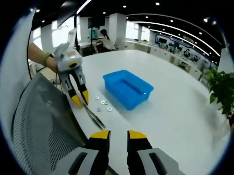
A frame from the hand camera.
Input: Which is nearest the camera out of the tweezers at pixel <95, 117> and the washers at pixel <103, 103>?
Output: the tweezers
Input: Given the container at pixel <128, 87> and the spot at pixel <110, 101>, return the one farther from the camera.
Output: the container at pixel <128, 87>
Input: Is the spot at pixel <112, 145> nearer the camera than the spot at pixel <136, 56>, or is it the reverse?
Output: the spot at pixel <112, 145>
Input: What is the true 3D distance from the tweezers at pixel <95, 117> to the container at pixel <128, 87>?
Output: 18.6 cm
